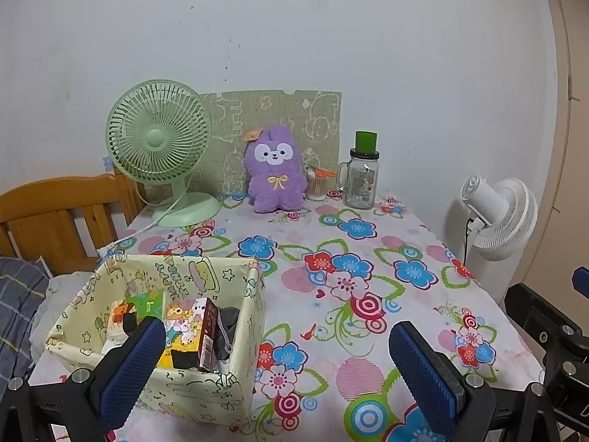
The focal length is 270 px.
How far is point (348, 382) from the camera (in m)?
0.259
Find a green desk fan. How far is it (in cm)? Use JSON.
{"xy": [159, 126], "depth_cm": 43.5}
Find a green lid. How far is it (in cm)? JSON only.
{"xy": [366, 140], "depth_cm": 57.1}
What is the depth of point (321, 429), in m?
0.214
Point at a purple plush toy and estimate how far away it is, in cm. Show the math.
Position in the image: (273, 157)
Edges: (249, 173), (300, 165)
Span in the image = sqrt((300 - 249)^2 + (173 - 165)^2) = 52 px
Real span: about 12.4 cm
Depth = focal length * real span / span in the image = 270 * 12.4 / 52 = 64.4 cm
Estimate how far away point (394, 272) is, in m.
0.424
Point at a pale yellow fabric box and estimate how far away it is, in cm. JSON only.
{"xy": [210, 397], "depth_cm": 18.0}
